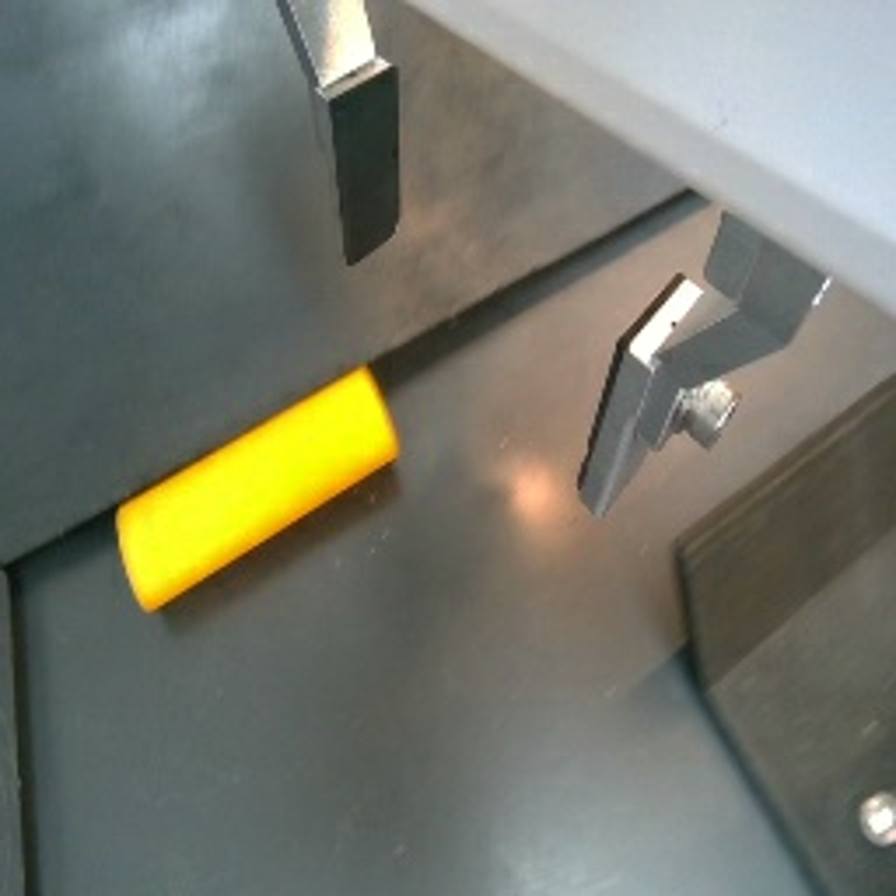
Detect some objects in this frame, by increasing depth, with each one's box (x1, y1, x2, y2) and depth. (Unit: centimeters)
- black metal bracket: [679, 378, 896, 896], 18.4 cm
- yellow cylinder: [116, 368, 399, 612], 19.8 cm

